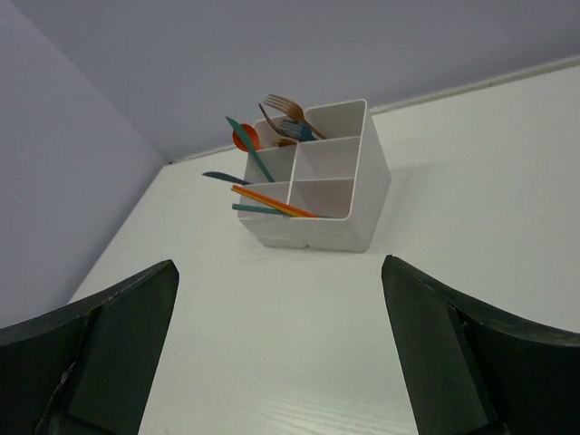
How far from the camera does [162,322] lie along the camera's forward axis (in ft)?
0.432

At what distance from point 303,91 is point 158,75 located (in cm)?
34.4

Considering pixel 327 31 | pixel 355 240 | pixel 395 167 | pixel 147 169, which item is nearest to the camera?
pixel 355 240

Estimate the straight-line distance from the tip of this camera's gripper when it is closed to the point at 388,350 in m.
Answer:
0.268

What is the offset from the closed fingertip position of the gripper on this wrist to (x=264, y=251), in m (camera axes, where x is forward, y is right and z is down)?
(0.413, -0.038, 0.030)

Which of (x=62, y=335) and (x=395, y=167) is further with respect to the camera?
(x=395, y=167)

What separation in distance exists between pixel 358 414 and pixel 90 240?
0.725 meters

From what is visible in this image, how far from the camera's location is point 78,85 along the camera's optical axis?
807 millimetres

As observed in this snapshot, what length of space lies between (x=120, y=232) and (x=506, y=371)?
2.946 feet

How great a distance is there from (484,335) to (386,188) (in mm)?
451

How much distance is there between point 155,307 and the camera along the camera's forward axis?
4.90 inches

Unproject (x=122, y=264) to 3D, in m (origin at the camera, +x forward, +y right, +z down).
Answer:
(0.739, -0.351, 0.091)

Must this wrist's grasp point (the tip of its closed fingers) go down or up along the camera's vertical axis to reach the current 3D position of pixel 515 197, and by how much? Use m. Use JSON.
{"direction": "up", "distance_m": 0.046}

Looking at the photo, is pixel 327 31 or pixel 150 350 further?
pixel 327 31

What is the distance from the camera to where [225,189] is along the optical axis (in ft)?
2.435

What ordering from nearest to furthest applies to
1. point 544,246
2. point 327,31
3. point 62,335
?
point 62,335
point 544,246
point 327,31

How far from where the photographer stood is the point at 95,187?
0.832 metres

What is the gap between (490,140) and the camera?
48.7 centimetres

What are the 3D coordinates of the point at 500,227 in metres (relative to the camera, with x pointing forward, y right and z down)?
(0.399, 0.234, 0.008)

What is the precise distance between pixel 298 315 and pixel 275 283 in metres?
0.071

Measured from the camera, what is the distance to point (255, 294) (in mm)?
510

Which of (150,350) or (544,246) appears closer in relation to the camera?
(150,350)

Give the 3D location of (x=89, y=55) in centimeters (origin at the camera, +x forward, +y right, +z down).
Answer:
(80.4, -46.0, -37.3)

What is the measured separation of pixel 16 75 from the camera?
2.330ft

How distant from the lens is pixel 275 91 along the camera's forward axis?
29.83 inches

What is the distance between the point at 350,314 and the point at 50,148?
2.379 ft

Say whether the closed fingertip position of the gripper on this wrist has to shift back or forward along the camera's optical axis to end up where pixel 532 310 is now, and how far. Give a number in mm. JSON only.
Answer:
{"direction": "forward", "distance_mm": 179}
